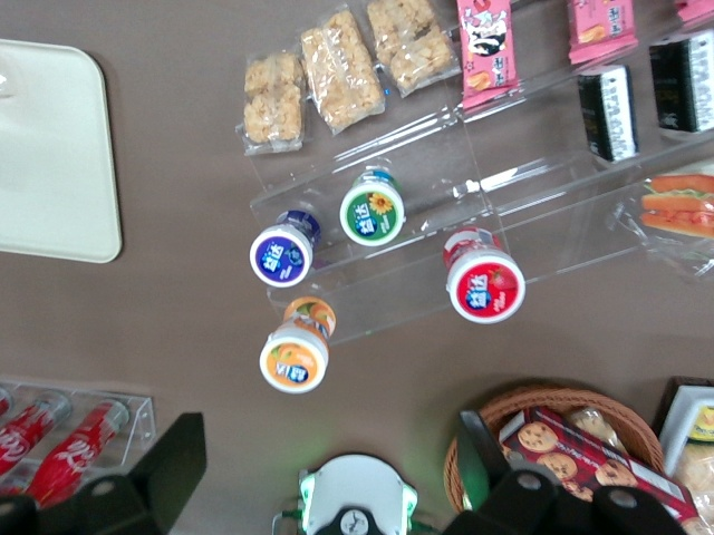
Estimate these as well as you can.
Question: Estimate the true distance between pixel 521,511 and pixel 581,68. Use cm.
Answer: 44.2cm.

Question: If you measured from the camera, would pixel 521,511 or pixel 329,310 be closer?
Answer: Pixel 521,511.

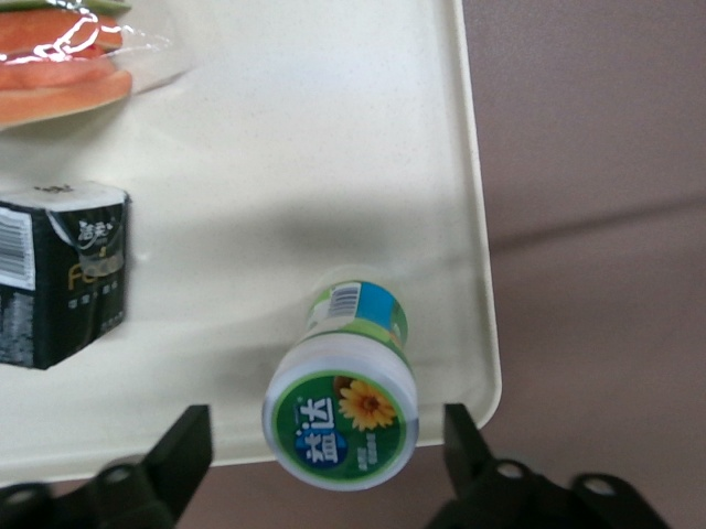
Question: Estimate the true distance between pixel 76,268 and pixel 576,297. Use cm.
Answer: 23.2cm.

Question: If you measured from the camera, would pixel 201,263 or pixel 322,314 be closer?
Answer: Pixel 322,314.

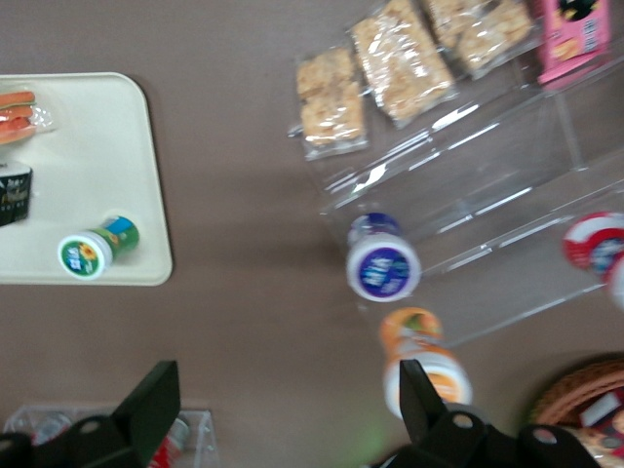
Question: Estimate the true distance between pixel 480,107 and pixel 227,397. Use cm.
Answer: 53.4cm.

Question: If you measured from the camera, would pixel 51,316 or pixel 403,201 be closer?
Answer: Pixel 403,201.

